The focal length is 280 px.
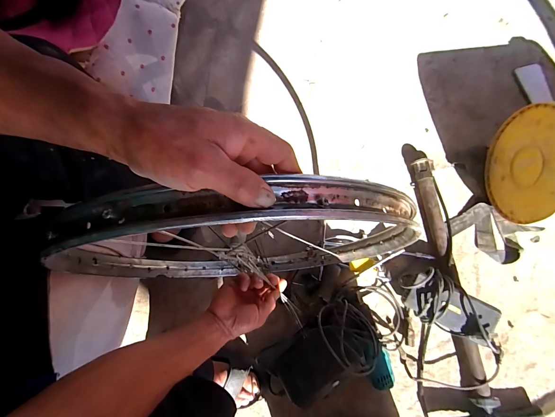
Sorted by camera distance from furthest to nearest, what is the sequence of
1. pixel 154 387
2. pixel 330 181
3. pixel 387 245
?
pixel 387 245
pixel 154 387
pixel 330 181

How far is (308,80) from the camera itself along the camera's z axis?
0.845 m

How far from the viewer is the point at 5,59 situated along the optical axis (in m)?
0.199

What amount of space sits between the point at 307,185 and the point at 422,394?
0.666 metres

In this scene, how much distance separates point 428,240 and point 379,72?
0.505 meters

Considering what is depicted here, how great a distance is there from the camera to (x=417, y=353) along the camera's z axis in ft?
2.183

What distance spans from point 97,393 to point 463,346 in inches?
28.35

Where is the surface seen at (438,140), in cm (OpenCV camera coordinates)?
(45.2, -19.2, 79.4)

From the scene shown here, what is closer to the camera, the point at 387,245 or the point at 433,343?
the point at 387,245

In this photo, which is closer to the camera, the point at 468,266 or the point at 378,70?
the point at 468,266

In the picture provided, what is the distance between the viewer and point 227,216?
0.209m

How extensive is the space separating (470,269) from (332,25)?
31.96 inches

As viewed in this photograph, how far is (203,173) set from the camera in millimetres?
186

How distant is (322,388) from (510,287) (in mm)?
538

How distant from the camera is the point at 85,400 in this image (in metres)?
0.275

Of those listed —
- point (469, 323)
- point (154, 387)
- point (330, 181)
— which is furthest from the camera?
point (469, 323)

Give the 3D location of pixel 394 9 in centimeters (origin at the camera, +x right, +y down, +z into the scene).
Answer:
(37.5, -64.0, 90.8)

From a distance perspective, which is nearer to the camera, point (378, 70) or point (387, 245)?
point (387, 245)

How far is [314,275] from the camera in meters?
0.693

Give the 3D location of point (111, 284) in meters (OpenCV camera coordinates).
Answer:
(-0.310, 0.142, 0.530)

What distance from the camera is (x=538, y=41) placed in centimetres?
89.0

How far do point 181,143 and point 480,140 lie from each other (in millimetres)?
887

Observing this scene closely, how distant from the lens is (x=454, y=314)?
60.5cm
